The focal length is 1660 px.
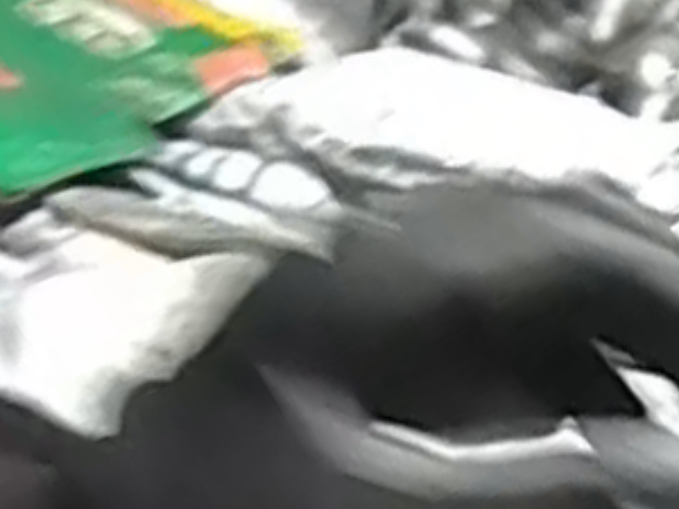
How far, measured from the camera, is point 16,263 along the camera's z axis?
0.80m

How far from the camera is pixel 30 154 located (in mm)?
842

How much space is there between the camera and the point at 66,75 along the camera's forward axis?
93.8 cm

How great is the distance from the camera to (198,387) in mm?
257

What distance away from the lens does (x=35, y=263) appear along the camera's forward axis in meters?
0.79

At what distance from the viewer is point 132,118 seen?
0.89 meters

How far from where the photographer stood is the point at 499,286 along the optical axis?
24.6 centimetres

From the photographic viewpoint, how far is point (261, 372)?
9.80 inches

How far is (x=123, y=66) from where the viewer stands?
95.8 cm

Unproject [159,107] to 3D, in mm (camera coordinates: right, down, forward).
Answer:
(-96, -78, 895)

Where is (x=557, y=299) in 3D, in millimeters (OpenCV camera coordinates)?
(33, 7, 248)

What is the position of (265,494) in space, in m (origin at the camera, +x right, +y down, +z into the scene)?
(-0.011, 0.035, 0.243)

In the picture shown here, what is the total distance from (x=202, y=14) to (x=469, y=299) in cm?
76.7
